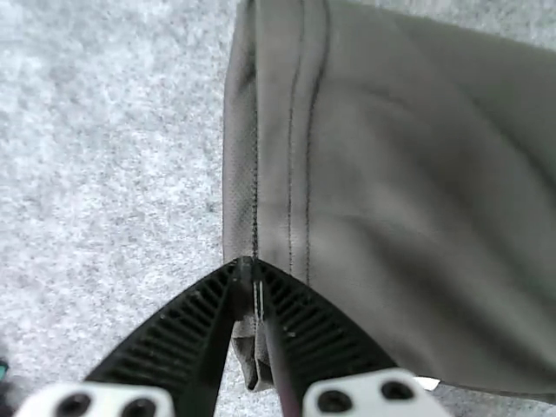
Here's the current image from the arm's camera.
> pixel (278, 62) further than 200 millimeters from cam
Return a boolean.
false
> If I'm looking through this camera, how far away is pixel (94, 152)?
Estimated at 13.9 centimeters.
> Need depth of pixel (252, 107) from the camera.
I'd say 12.8 centimeters.
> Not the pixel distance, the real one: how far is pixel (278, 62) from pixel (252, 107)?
Approximately 1.6 centimeters.
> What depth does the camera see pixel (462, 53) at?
Somewhere near 12.2 centimeters.
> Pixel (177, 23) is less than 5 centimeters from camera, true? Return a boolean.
false
